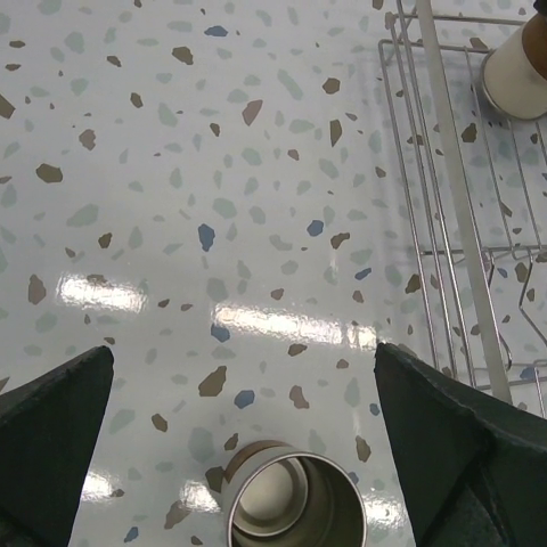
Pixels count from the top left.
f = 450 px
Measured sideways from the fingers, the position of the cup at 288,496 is 2.2 cm to the right.
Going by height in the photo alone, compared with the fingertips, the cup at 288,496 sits lower.
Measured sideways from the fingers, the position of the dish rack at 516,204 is 24.1 cm to the right.
